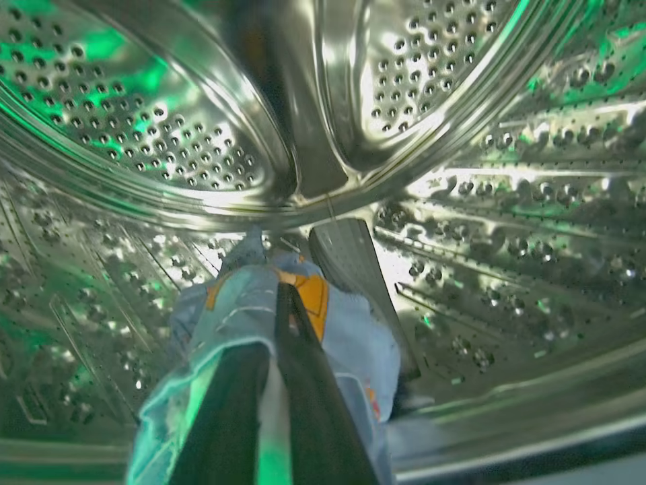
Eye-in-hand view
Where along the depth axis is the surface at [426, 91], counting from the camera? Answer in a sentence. Its depth is about 0.278 m.
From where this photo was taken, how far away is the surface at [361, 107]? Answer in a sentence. Its depth is about 0.275 m.
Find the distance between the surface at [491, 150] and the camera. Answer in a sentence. That's 0.275 m.
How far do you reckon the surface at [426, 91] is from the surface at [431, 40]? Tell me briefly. roughly 0.038 m
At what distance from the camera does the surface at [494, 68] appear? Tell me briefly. Around 0.267 m.
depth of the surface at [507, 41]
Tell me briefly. 0.256 m.
